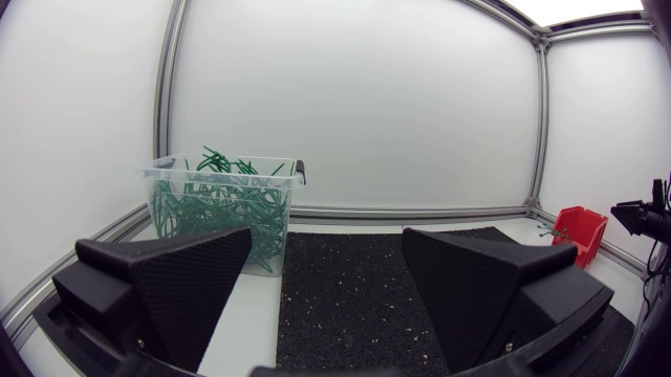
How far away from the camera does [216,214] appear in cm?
32.4

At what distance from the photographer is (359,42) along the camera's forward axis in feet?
1.869

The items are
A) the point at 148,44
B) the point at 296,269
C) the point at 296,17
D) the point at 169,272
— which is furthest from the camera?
the point at 296,17

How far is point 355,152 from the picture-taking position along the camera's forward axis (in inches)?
24.75

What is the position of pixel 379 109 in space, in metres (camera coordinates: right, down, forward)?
(0.143, -0.165, 0.611)

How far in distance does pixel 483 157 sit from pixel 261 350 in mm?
807

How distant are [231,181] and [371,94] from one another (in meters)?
0.447

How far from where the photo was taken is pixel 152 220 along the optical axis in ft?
1.054

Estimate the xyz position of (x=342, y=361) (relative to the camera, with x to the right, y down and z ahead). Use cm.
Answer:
(1.8, 20.3, 19.3)

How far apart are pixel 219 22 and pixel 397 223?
2.473 feet

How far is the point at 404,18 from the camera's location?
1.848 ft

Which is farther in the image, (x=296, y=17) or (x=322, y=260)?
(x=296, y=17)

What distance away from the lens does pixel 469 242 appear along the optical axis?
0.213ft

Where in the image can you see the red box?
(581, 230)

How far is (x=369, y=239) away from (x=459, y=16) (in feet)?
2.473

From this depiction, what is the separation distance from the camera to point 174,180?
29.5cm

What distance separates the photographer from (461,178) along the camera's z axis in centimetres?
68.0

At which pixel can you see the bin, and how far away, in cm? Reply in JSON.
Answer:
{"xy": [219, 204], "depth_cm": 32.0}

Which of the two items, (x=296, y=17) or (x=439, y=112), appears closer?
(x=296, y=17)
